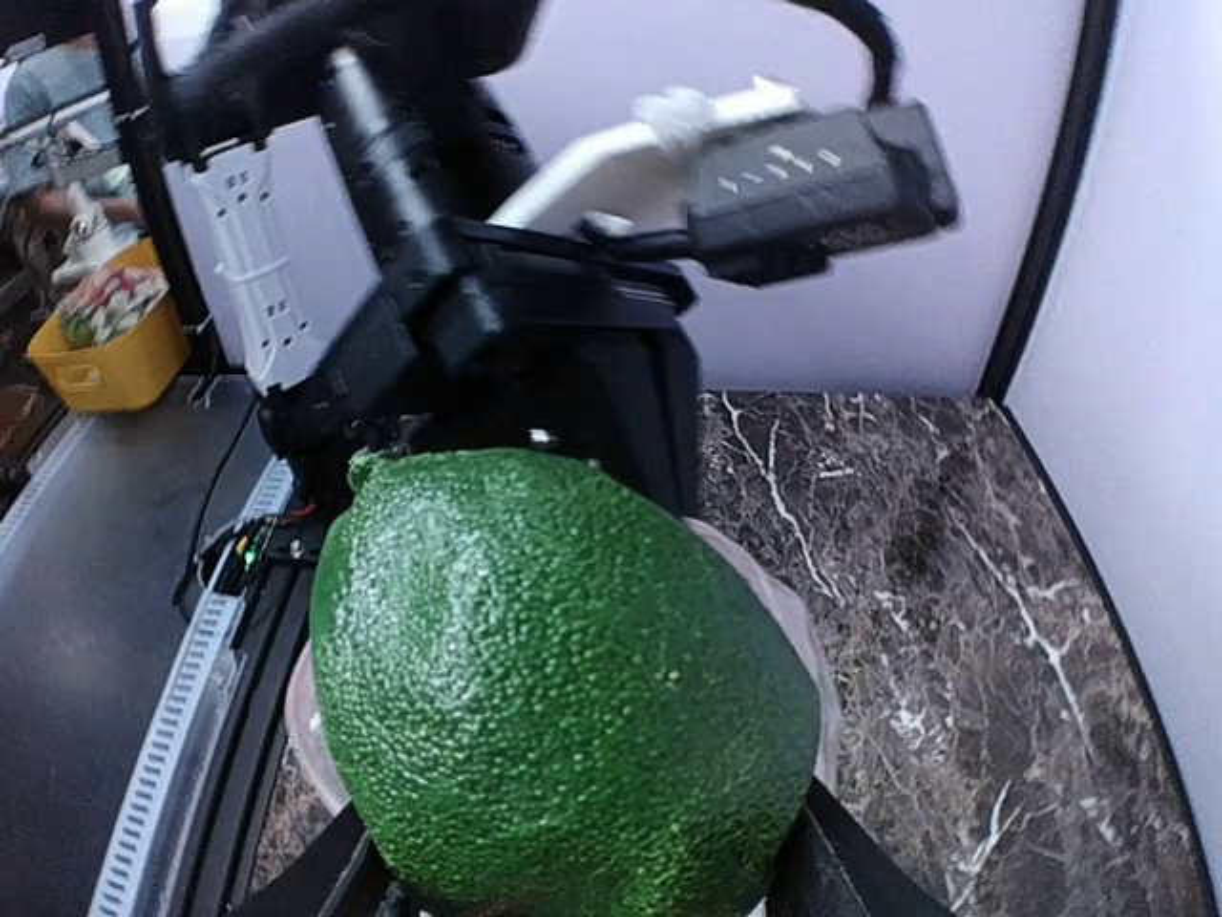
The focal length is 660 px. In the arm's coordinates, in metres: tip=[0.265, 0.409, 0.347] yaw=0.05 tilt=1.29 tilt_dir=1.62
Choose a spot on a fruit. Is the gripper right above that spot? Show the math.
Fruit: at (564, 688)
Spot straight below the gripper: (595, 791)
Offset right in the picture ~ -0.003 m
Offset up in the picture ~ -0.002 m
Picture right, in the arm's axes = (cos(yaw), sin(yaw)) = (cos(0.05), sin(0.05)) = (0.999, 0.050)
Picture up, in the arm's axes = (-sin(yaw), cos(yaw)) = (-0.050, 0.999)
Move = offset right * picture right + offset up * picture up = -0.003 * (0.999, 0.050) + (-0.002) * (-0.050, 0.999) = (-0.003, -0.002) m
Goal = tip + move = (0.265, 0.409) + (-0.003, -0.002) = (0.262, 0.407) m
Distance to move = sqrt((-0.003)**2 + (-0.002)**2) = 0.004 m
Lined up (within 0.02 m)? 0.004 < 0.02, so yes
